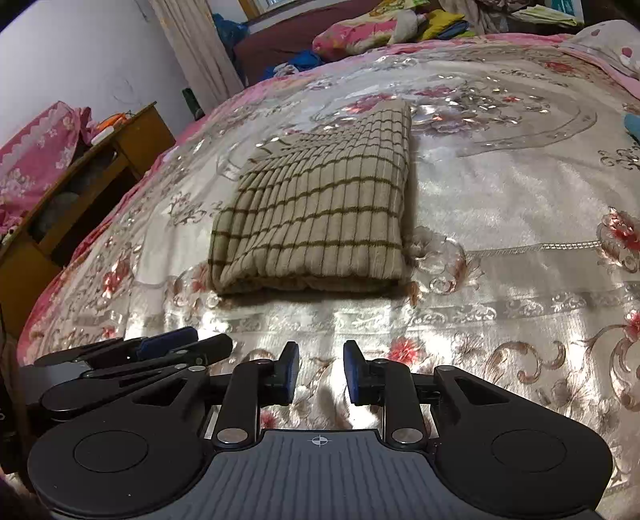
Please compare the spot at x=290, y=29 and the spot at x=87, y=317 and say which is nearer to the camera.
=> the spot at x=87, y=317
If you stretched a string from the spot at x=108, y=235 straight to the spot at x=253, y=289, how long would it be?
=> about 582 millimeters
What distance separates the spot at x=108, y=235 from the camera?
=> about 602 millimeters
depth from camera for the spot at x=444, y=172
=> about 284 millimeters
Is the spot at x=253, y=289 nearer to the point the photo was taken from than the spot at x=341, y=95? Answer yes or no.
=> yes
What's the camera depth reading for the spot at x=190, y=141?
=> about 874 millimeters
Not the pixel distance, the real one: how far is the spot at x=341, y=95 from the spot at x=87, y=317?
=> about 685 millimeters
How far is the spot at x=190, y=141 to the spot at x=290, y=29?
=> about 1571 millimeters
